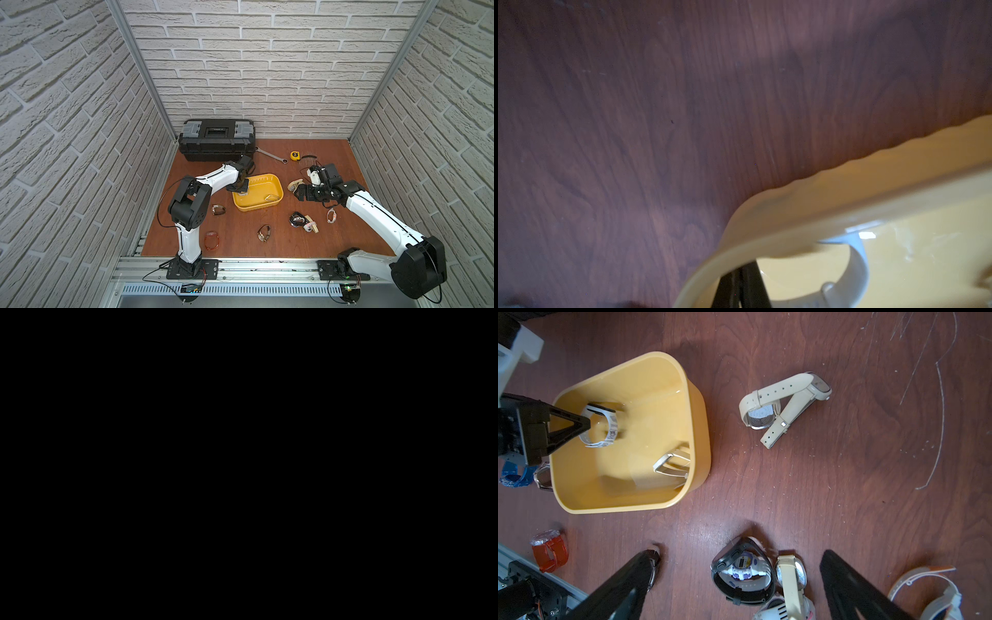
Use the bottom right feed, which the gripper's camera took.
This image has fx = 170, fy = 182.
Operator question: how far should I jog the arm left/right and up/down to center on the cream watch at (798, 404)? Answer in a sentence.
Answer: The move is 6.3 centimetres right and 5.9 centimetres up.
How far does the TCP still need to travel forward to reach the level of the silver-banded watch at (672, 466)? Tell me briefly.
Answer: Around 16.4 centimetres forward.
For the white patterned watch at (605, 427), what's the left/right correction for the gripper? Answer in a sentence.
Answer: My estimate is 22.2 centimetres left.
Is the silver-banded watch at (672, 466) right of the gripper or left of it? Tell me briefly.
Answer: Left!
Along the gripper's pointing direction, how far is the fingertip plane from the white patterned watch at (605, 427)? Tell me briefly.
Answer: 21.8 centimetres.
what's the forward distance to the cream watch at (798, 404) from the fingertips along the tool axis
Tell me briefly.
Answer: Close to 12.5 centimetres.
